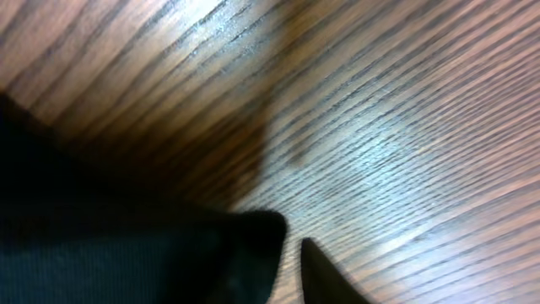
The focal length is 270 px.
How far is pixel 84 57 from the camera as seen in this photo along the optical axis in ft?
0.31

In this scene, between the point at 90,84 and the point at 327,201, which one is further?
the point at 327,201

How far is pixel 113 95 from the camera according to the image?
0.328ft

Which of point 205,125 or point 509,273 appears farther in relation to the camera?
point 509,273

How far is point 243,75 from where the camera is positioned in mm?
95

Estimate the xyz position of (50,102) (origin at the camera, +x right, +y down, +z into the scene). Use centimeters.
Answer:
(-8.2, -1.8, 10.3)

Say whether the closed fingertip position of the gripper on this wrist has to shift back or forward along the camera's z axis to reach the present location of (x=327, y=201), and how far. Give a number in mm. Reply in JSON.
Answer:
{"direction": "forward", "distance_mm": 26}

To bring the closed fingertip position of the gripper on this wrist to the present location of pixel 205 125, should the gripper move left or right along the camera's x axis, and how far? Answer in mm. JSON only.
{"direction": "left", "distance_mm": 24}

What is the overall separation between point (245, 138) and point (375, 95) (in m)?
0.05

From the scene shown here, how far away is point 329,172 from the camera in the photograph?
11.4 centimetres

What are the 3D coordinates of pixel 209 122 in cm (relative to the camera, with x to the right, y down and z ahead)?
(-2.2, -1.1, 10.4)

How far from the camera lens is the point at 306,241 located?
0.274ft

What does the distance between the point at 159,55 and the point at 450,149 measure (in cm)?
11.4

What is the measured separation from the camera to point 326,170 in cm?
11.3

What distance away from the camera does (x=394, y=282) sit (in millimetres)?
147

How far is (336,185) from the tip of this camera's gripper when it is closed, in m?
0.04

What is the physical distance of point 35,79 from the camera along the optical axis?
9.8 centimetres

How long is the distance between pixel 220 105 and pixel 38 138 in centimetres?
7.7

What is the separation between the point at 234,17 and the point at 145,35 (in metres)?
0.03

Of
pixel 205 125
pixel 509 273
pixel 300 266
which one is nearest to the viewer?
pixel 300 266

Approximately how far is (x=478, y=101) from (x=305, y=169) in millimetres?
66

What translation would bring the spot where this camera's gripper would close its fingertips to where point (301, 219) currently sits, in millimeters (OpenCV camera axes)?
(16, -3, 32)

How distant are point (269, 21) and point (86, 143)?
0.09m

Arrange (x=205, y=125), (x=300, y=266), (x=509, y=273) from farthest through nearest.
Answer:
1. (x=509, y=273)
2. (x=205, y=125)
3. (x=300, y=266)

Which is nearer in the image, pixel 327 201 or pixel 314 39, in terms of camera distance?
pixel 314 39

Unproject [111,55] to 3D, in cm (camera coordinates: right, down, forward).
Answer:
(-5.3, -3.3, 9.3)

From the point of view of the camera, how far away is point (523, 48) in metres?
0.09
